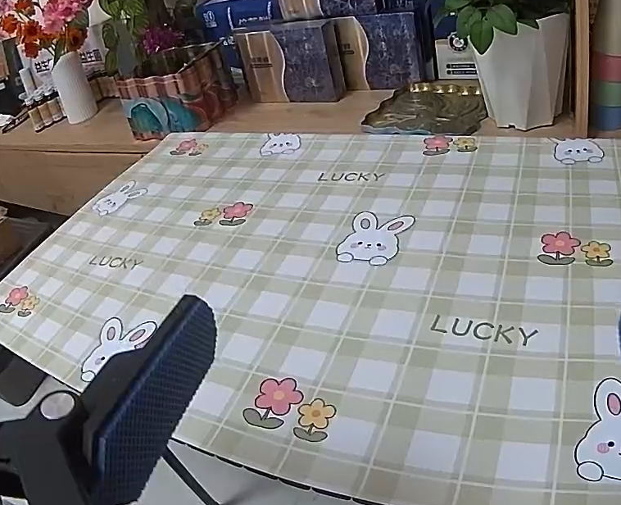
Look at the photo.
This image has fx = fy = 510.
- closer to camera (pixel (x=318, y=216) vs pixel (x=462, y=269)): Pixel (x=462, y=269).
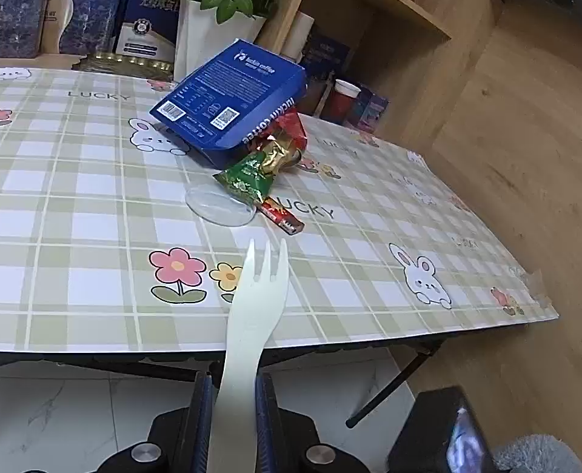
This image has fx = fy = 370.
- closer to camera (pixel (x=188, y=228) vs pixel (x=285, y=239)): Pixel (x=188, y=228).
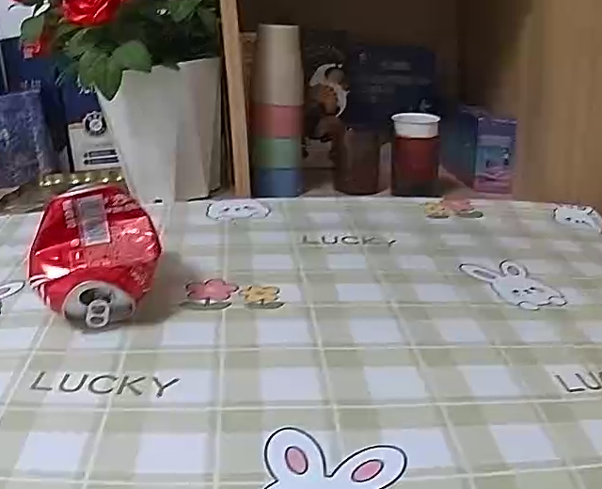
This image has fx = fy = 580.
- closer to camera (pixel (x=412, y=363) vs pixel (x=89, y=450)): Pixel (x=89, y=450).
